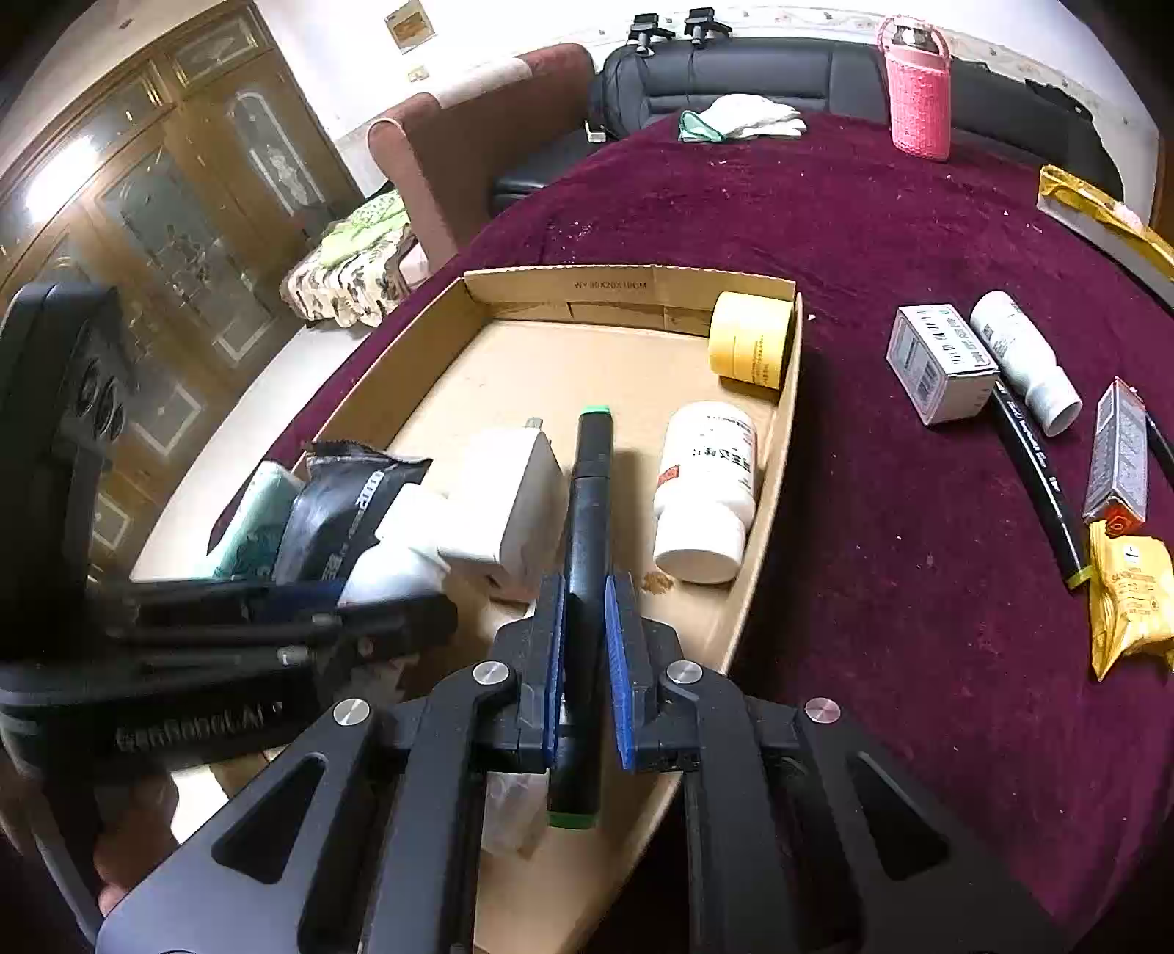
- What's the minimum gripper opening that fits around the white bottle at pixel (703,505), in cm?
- about 3 cm
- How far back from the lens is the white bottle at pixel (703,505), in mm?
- about 134 mm
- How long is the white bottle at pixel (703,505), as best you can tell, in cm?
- about 6 cm
